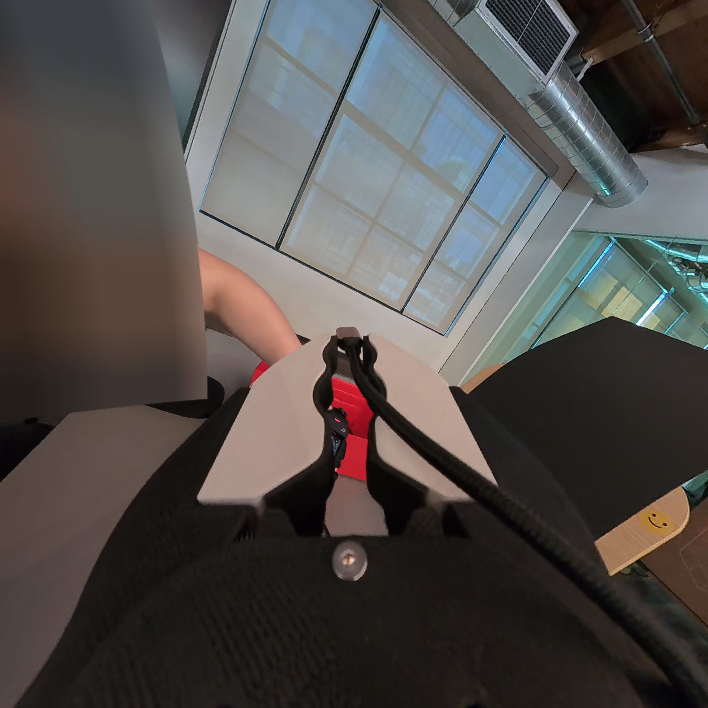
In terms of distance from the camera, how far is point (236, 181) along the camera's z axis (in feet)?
8.506

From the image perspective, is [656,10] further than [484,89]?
No

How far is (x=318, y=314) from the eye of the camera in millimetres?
3209

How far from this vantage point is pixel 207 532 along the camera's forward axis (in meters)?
0.058

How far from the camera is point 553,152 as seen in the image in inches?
120.16

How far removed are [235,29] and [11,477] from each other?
10.219ft

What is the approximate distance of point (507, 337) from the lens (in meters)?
3.592

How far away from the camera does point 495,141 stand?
296.0 cm

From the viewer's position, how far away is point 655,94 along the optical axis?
253.0cm

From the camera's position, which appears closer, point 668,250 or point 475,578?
point 475,578

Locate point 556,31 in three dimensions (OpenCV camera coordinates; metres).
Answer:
(1.276, -2.033, 1.870)

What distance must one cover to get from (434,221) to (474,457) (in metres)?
3.514

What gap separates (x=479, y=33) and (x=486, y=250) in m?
1.912

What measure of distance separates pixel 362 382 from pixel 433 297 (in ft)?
11.944

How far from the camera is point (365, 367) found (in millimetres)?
124

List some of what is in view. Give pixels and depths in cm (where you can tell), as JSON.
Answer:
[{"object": "black braided cable", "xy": [419, 436]}, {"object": "black panel", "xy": [594, 421], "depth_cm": 43.0}]

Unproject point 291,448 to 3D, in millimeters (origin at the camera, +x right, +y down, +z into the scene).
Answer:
(-16, 24, 75)

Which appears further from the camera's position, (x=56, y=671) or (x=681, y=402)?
(x=681, y=402)
